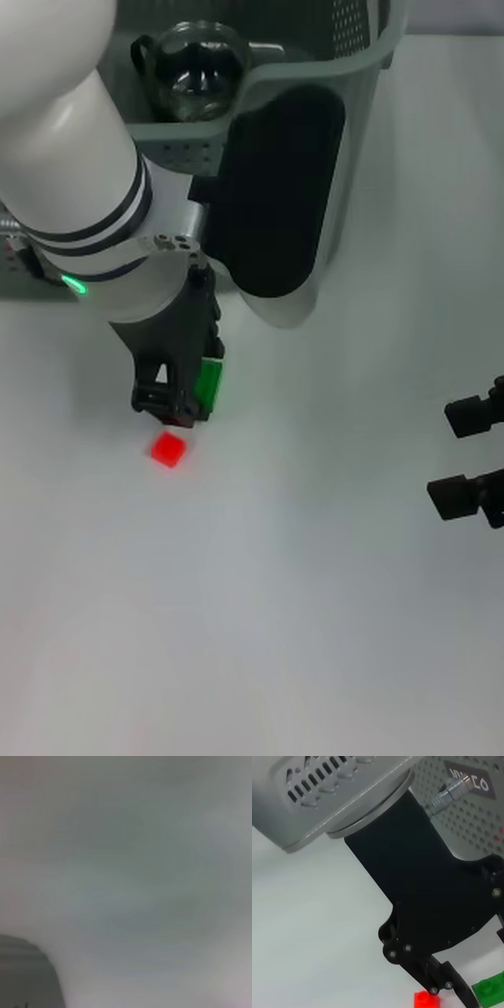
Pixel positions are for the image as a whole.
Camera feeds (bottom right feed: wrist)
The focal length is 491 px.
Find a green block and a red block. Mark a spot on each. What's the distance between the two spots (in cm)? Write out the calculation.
Green block: at (501, 986), depth ≈ 32.3 cm
Red block: at (427, 1005), depth ≈ 33.7 cm
Offset in the image plane ≈ 4.8 cm
Depth offset = 33.7 − 32.3 = 1.4 cm
Straight-line distance = √(offset in the image plane² + depth offset²) = √(4.8² + 1.4²) = 5.0 cm
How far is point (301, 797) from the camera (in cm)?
21.1
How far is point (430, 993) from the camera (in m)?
0.324
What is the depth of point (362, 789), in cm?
21.3
